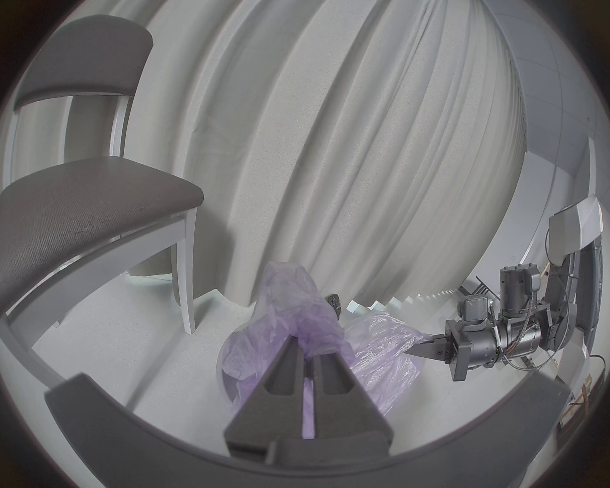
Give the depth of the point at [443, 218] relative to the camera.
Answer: 69 centimeters
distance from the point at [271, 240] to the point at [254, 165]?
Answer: 21 centimeters
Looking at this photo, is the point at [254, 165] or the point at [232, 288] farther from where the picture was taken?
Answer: the point at [232, 288]
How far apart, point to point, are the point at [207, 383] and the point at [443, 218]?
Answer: 117 centimeters
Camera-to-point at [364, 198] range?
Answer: 47 centimeters
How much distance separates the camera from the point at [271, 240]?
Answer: 47 centimeters
